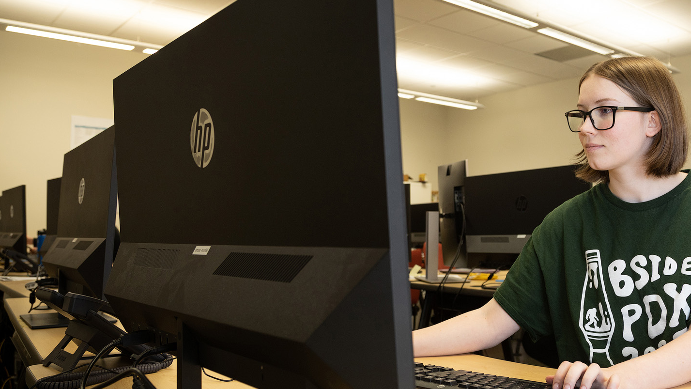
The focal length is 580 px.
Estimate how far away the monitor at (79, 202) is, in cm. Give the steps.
Edges: (110, 126), (74, 292)
Real span: about 37.2 cm
Span in pixels = sqrt((110 - 74)^2 + (292 - 126)^2) = 170 px
Depth = focal length * real span / span in pixels = 580 * 37.2 / 170 = 126.9 cm
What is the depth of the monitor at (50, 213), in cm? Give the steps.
Edges: (55, 178), (45, 254)
Real span: about 37.0 cm
Span in pixels = sqrt((55 - 45)^2 + (254 - 178)^2) = 77 px
Depth = focal length * real span / span in pixels = 580 * 37.0 / 77 = 278.7 cm
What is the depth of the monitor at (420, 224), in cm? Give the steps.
Edges: (420, 203), (420, 246)
Real span: about 26.3 cm
Span in pixels = 246 - 203 = 43 px
Depth = focal length * real span / span in pixels = 580 * 26.3 / 43 = 354.7 cm
